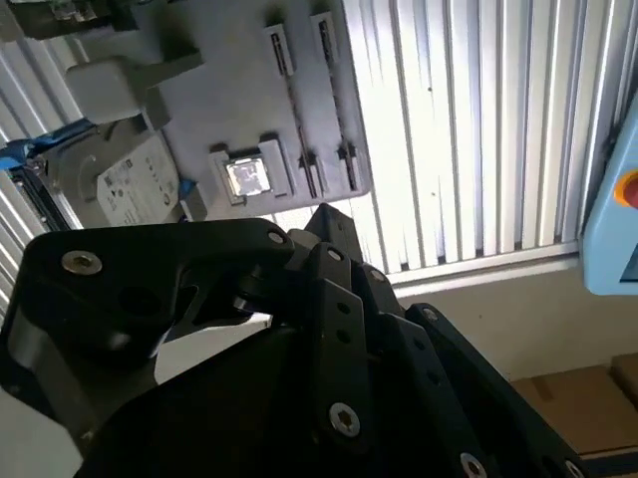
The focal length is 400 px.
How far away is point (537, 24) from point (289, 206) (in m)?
0.253

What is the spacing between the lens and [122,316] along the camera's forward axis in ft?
0.217

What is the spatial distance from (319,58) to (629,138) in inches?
10.26

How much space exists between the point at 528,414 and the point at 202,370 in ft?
0.234

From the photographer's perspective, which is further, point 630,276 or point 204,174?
point 630,276

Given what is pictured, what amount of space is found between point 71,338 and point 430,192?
1.158 feet

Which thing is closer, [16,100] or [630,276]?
[16,100]

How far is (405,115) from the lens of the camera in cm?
34.2

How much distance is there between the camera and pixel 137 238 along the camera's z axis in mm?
84

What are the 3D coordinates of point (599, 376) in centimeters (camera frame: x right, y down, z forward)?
(125.2, 61.7, 173.6)

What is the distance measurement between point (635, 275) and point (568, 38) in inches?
9.51

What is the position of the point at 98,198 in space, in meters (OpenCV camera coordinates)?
(-0.139, -0.025, 0.248)

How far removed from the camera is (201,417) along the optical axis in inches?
2.38

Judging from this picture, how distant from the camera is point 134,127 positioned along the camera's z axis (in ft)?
0.983

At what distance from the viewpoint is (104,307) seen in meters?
0.066

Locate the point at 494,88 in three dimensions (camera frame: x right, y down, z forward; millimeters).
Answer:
(148, -127, 329)

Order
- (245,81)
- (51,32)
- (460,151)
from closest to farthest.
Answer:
(51,32) < (245,81) < (460,151)

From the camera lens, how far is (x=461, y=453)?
0.065 meters

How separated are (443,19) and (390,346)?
299 millimetres

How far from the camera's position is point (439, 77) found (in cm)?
32.5

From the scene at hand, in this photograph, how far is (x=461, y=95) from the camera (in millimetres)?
332

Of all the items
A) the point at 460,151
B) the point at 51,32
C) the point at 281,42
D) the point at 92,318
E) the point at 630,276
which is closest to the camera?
the point at 92,318

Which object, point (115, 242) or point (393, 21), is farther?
point (393, 21)
